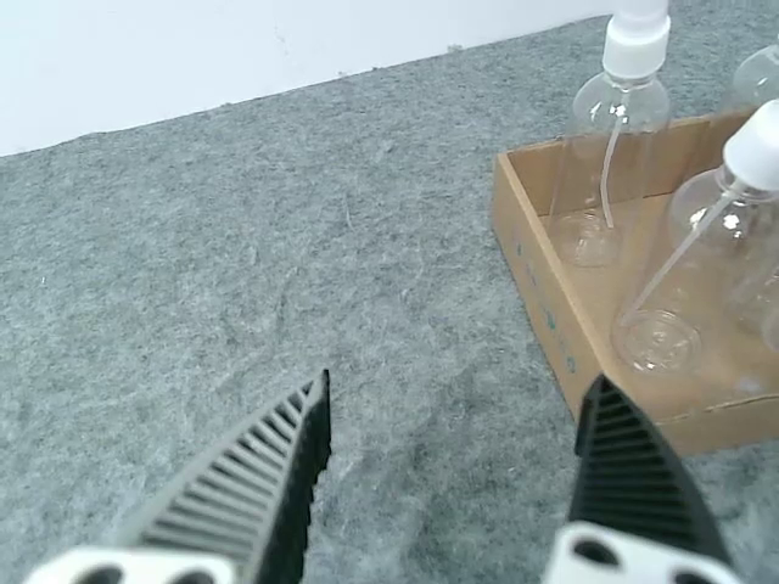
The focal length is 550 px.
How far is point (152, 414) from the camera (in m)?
0.268
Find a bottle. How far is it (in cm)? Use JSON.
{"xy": [621, 112], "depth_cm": 23.7}
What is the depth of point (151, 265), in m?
0.341
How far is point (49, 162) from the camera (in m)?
0.435
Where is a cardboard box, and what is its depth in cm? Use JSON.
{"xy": [715, 408], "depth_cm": 20.2}
